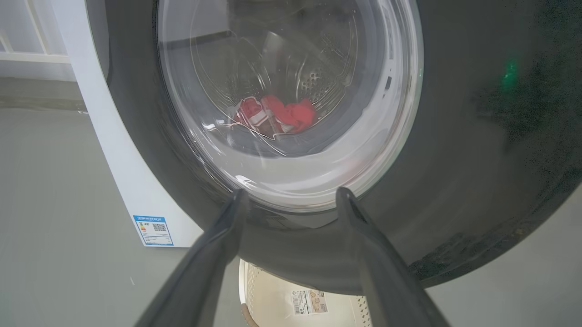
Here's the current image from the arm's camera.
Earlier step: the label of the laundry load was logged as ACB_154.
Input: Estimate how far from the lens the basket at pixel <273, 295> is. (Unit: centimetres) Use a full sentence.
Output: From the viewpoint of this photo, the basket at pixel <273, 295> is 50.6 cm away.
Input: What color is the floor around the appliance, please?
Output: Light grey
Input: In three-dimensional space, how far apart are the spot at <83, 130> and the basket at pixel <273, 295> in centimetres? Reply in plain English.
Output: Straight-line distance, the spot at <83, 130> to the basket at pixel <273, 295>: 106.6 cm.
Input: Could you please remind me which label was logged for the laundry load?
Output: ACB_154
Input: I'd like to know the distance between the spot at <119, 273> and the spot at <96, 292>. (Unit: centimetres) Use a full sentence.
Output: The distance separating the spot at <119, 273> and the spot at <96, 292> is roughly 5.4 cm.
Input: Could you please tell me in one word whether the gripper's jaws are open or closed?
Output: Open
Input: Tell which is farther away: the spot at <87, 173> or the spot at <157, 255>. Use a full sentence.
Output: Of the spot at <87, 173> and the spot at <157, 255>, the more remote from the camera is the spot at <87, 173>.
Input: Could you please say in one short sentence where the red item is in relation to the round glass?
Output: The red item is seen behind the round glass.
